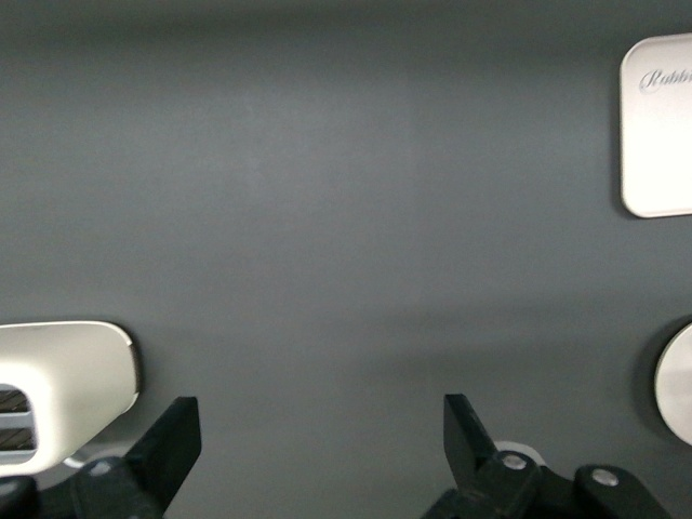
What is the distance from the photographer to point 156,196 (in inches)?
21.95

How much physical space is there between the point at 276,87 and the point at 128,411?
0.50 meters

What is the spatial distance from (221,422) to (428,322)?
0.33 meters

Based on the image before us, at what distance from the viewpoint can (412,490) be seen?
60.4 centimetres

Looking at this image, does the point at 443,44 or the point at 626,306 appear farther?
the point at 626,306

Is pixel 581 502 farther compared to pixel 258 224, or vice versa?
pixel 258 224

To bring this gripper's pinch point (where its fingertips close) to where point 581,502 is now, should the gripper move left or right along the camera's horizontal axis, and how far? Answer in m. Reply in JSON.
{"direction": "right", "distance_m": 0.063}

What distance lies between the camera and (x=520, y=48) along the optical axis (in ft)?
1.72

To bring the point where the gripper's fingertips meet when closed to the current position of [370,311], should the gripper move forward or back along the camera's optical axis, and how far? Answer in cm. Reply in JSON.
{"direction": "forward", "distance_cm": 40.8}

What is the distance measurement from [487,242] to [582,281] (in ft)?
0.46

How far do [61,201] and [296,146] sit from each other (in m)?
0.33

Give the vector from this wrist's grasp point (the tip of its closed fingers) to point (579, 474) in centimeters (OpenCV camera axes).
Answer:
(6.6, -1.1, -6.4)

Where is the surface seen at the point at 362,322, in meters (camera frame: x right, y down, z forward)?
(0.018, 0.080, 0.574)

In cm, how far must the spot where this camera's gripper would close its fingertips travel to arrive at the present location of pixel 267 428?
47.8

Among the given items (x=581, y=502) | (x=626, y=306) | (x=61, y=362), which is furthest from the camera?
(x=626, y=306)

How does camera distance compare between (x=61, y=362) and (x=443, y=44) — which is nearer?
(x=61, y=362)

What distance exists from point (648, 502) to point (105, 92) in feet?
2.14

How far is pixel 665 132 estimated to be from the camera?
1.739ft

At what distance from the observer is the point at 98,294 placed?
576 millimetres

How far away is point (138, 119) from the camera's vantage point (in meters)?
0.55

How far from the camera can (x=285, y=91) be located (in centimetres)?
53.8

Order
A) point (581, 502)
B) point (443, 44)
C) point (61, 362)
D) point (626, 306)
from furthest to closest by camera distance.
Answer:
1. point (626, 306)
2. point (443, 44)
3. point (61, 362)
4. point (581, 502)

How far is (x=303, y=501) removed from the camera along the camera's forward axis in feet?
2.00

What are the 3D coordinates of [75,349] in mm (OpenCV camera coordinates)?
(-319, 100, 483)

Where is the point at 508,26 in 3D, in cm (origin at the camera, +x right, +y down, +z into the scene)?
(20.0, -29.9, 52.3)

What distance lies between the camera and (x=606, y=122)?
0.54 m

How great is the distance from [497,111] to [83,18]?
0.54 meters
